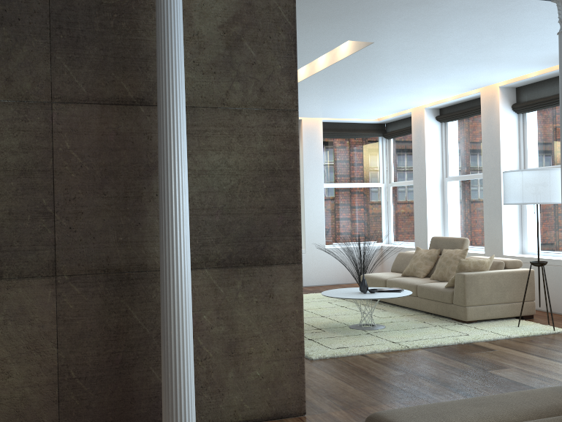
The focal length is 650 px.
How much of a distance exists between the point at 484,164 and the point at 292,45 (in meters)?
5.81

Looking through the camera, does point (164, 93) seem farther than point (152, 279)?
No

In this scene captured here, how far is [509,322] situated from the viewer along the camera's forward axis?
7.42 meters

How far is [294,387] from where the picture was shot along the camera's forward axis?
423 cm

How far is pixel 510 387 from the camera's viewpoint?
4816 mm

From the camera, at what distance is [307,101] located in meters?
9.73

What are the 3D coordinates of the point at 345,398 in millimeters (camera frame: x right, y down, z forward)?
(459, 1338, 4641)

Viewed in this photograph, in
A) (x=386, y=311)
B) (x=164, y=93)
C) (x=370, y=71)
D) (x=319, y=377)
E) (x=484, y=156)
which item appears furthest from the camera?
(x=484, y=156)

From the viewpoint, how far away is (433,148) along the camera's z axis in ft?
35.3

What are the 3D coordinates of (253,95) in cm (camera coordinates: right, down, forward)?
(-17, -74, 416)

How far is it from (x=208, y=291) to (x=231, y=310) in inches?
7.6

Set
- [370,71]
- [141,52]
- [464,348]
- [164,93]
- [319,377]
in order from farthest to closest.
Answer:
[370,71], [464,348], [319,377], [141,52], [164,93]

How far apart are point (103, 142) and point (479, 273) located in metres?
5.08

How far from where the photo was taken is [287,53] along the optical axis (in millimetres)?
4240

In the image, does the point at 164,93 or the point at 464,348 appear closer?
the point at 164,93

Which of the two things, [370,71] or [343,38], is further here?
[370,71]

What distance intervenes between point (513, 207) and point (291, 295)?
580 cm

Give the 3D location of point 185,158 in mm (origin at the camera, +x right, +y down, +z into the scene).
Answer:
(-551, -303, 3722)

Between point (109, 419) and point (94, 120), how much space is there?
177 centimetres

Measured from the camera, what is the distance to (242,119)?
163 inches

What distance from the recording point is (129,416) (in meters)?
3.86

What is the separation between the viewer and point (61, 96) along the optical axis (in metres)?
3.75

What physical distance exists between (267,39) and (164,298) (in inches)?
70.3
